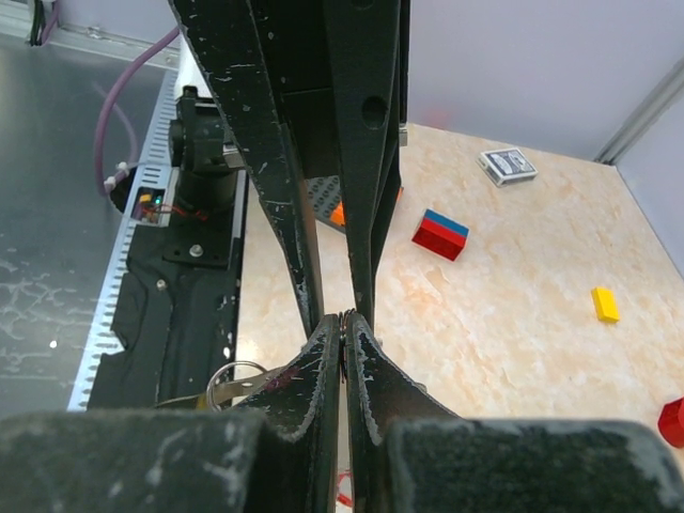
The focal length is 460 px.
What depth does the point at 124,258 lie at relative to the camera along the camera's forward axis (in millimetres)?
485

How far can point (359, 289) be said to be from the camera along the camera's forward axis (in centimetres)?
15.9

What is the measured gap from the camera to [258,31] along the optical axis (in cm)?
13.6

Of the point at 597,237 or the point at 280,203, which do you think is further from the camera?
the point at 597,237

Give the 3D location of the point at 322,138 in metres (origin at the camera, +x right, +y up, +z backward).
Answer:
(-0.007, 0.042, -0.167)

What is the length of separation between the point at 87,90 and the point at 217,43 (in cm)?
60.0

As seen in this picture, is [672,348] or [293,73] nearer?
[293,73]

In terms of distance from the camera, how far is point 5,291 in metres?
0.430

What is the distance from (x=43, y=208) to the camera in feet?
1.618

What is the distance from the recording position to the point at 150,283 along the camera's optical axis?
47.3 cm

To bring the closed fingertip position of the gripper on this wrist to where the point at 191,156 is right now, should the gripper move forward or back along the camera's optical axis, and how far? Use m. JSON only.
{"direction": "forward", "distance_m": 0.295}

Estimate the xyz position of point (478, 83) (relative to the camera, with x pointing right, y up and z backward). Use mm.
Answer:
(238, 301, -798)

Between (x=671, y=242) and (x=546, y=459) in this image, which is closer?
(x=546, y=459)

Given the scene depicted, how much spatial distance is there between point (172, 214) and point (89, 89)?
0.245 metres

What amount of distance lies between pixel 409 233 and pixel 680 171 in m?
0.543

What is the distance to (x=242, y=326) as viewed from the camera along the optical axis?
479 mm

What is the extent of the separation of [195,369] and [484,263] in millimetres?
397

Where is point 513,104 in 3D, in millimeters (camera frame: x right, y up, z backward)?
(314, 279, -834)

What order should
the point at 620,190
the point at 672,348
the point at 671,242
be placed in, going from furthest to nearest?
the point at 620,190
the point at 671,242
the point at 672,348

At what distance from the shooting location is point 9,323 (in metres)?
0.414

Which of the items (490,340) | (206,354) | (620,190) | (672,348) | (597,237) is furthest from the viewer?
(620,190)

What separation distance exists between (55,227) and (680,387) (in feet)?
2.557

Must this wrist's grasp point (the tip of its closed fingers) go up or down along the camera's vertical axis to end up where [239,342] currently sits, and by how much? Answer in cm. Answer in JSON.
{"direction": "down", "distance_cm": 6.5}

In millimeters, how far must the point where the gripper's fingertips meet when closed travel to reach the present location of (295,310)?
364

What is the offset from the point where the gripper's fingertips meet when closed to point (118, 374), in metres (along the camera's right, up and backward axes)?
(-0.198, -0.083, -0.263)

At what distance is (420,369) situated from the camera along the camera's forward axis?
0.503 meters

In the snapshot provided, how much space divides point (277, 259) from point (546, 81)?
596 millimetres
